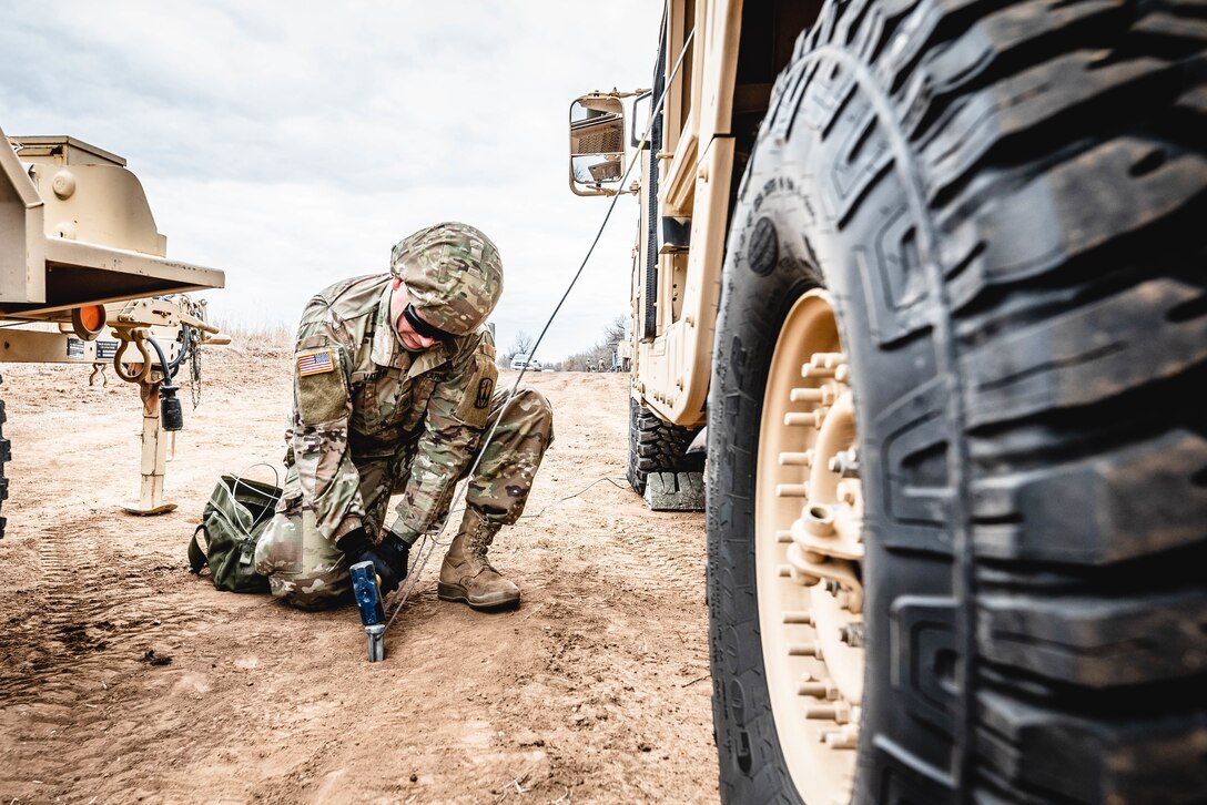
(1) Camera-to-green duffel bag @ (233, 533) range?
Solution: 2.52 m
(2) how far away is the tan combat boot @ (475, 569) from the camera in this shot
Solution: 2.42 m
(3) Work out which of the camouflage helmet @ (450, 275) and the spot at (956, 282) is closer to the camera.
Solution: the spot at (956, 282)
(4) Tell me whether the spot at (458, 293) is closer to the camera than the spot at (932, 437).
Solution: no
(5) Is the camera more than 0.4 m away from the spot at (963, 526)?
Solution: yes
